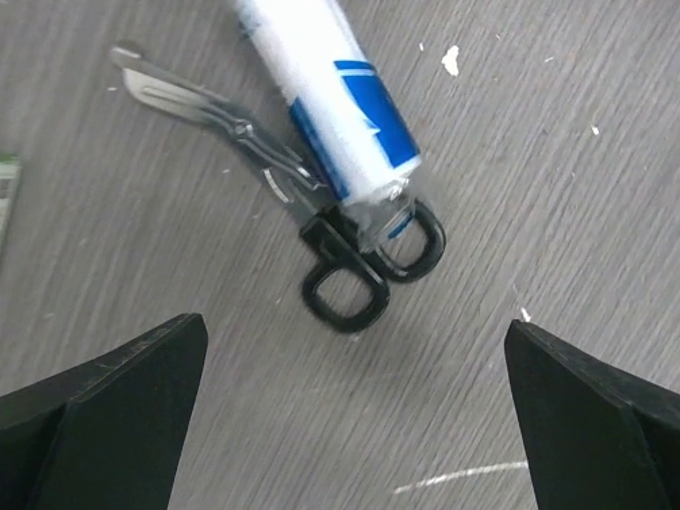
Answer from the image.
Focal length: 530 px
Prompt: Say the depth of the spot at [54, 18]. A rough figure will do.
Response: Approx. 20 cm.

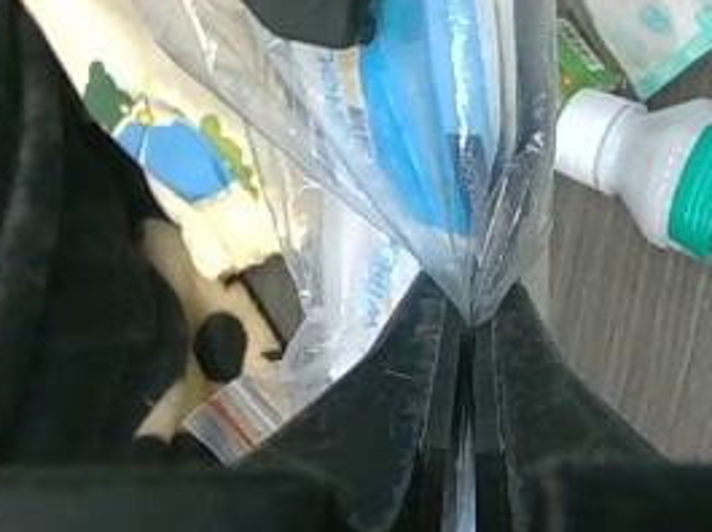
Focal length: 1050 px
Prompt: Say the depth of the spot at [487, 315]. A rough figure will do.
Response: Approx. 12 cm.

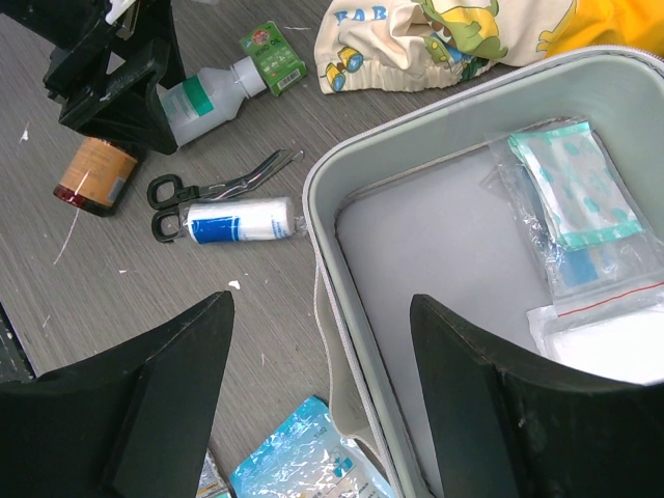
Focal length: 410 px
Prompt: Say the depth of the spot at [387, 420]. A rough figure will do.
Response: Approx. 22 cm.

